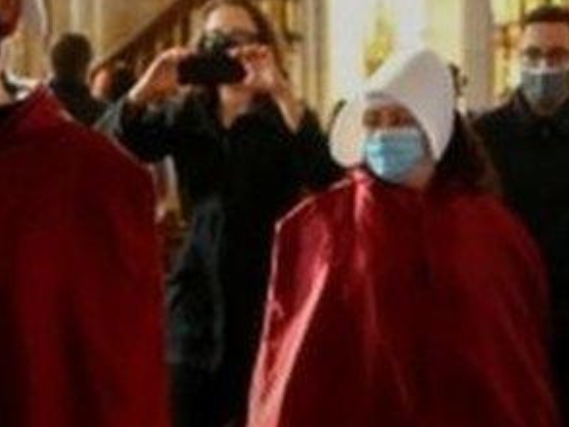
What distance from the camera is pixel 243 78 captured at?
4.49m

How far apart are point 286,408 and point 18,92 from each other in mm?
1216

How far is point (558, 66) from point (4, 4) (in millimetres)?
2593

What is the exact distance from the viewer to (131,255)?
9.01 feet

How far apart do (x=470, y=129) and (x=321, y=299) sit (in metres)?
0.72

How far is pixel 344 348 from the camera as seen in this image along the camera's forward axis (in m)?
3.85

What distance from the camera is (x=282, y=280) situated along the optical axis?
4.01 m

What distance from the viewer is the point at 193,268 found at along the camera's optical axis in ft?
15.8

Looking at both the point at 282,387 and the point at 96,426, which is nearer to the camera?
the point at 96,426

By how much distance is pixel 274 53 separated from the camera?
15.8ft

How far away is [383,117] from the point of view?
12.9 ft

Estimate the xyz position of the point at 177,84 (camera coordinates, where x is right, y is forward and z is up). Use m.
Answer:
(-0.30, 4.44, 0.37)

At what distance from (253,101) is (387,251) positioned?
1206mm

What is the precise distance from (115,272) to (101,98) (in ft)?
16.1

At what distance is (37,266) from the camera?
8.74 ft

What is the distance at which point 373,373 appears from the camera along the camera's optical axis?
3.80 m

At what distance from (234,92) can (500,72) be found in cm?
2477

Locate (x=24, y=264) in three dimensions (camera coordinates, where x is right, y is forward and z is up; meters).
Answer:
(-0.43, 2.66, -0.08)

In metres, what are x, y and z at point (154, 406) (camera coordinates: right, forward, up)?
(-0.23, 2.80, -0.34)
